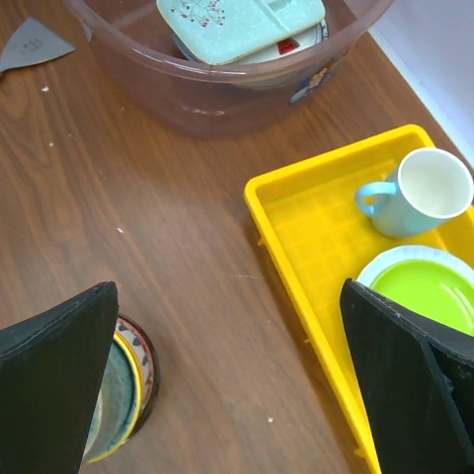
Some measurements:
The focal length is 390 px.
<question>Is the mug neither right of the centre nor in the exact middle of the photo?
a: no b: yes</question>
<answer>a</answer>
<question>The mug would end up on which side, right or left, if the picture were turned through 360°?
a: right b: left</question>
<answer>a</answer>
